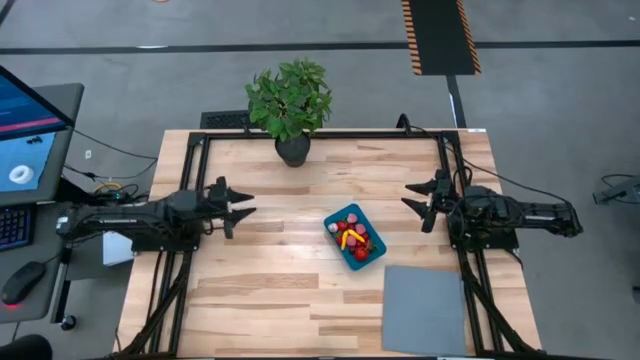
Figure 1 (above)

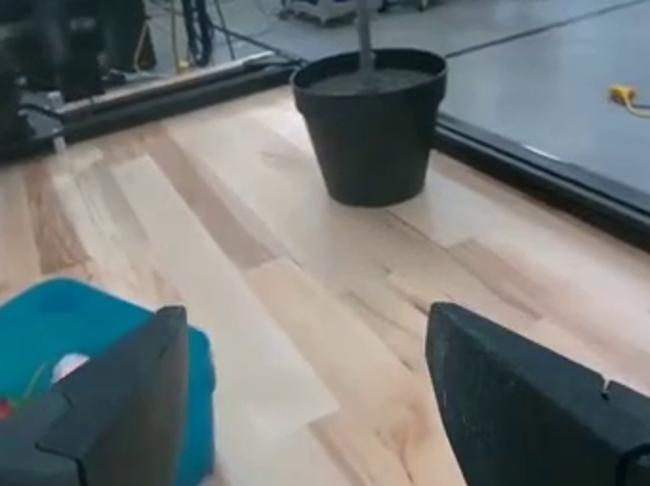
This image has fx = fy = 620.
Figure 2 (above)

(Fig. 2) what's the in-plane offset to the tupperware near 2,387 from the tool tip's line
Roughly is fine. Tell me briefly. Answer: Move 0.14 metres left and 0.14 metres down to align with the tupperware near 2,387.
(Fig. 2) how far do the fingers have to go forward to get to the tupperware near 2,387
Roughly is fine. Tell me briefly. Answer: 0.17 metres forward.
